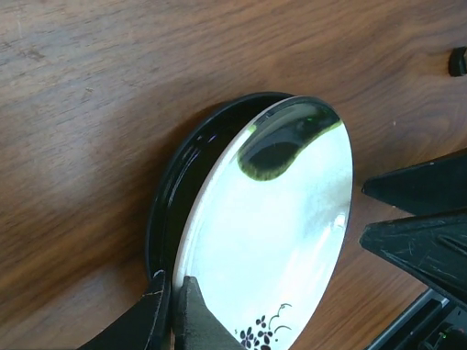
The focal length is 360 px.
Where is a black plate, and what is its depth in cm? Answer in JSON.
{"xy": [192, 163], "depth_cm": 17.0}
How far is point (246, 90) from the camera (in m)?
0.196
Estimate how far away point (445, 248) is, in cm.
17.6
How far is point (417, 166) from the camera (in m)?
0.244
